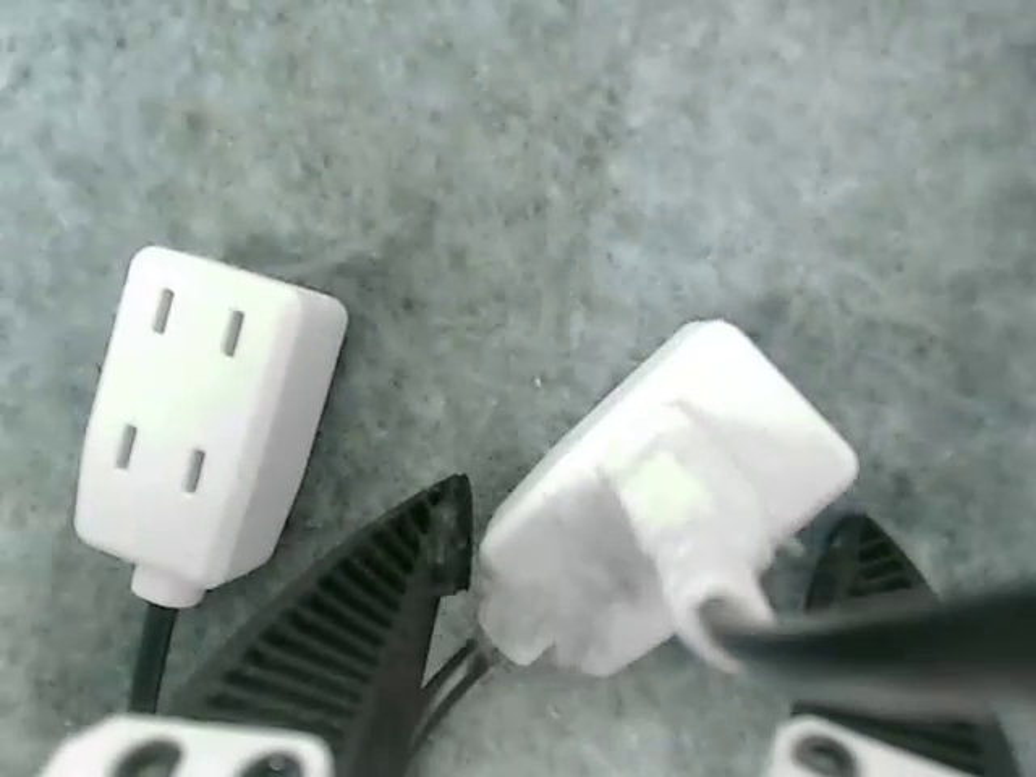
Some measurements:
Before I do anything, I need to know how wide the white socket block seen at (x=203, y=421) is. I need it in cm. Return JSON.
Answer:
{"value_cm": 3.4}
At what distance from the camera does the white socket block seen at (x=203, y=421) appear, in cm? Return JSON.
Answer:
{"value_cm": 11.0}
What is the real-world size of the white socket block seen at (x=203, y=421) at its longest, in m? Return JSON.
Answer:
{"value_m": 0.057}
